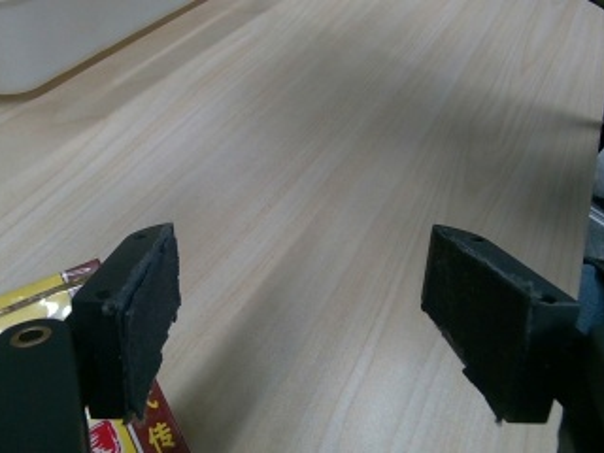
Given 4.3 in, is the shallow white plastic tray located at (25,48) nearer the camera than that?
nope
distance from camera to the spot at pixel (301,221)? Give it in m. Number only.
0.19
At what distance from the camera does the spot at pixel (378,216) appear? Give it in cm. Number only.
20
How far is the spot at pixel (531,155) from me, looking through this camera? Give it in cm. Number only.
27
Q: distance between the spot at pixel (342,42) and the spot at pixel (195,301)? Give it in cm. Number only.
20
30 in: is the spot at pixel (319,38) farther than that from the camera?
nope
